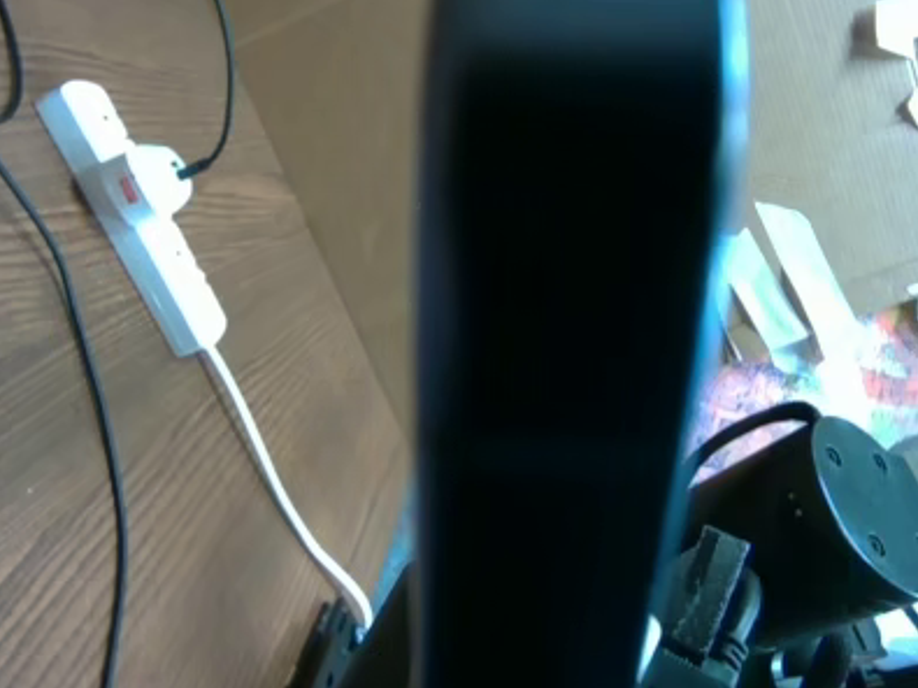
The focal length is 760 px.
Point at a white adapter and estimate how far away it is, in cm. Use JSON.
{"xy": [124, 170], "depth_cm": 50.4}
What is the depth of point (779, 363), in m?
0.964
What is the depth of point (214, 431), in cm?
57.6
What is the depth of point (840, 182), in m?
0.900
